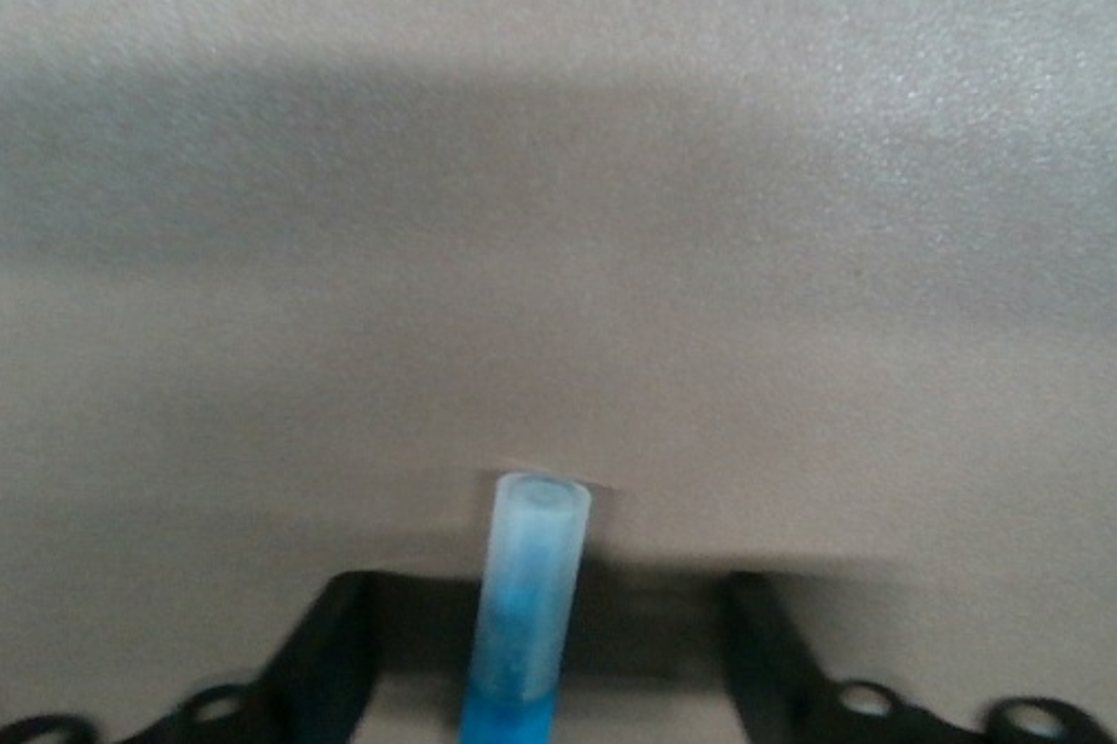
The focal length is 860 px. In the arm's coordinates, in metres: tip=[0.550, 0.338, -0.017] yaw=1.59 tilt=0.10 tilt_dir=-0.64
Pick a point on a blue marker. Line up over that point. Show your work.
Blue marker: at (526, 621)
Spot straight below the gripper: (551, 603)
Gap right in the image ~ -0.001 m
Gap up in the image ~ 0.010 m, after correcting for the viewing angle (in raw pixels, the point is below the landing spot)
Image right, in the arm's axes = (cos(yaw), sin(yaw)) = (cos(1.59), sin(1.59)) = (-0.019, 1.000)
Image up, in the arm's axes = (-sin(yaw), cos(yaw)) = (-1.000, -0.019)
Move = gap right * image right + gap up * image up = -0.001 * (-0.019, 1.000) + 0.010 * (-1.000, -0.019) = (-0.010, -0.001) m
Target = tip + move = (0.550, 0.338) + (-0.010, -0.001) = (0.540, 0.337) m
Length of the move = sqrt((-0.010)**2 + (-0.001)**2) = 0.010 m
Lined up already (within 0.02 m)? 0.010 < 0.02, so yes
